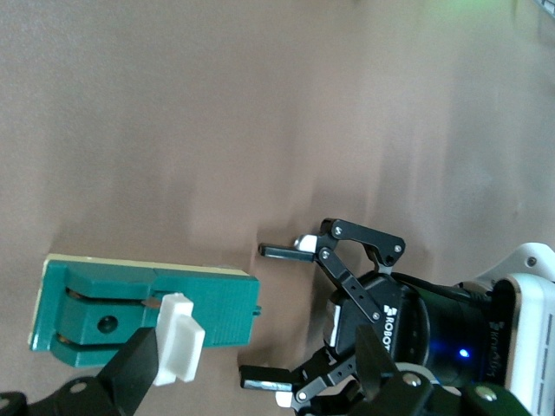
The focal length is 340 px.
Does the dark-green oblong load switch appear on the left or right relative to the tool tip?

Left.

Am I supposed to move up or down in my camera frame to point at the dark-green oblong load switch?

Up.

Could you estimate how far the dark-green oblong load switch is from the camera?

0.156 meters.

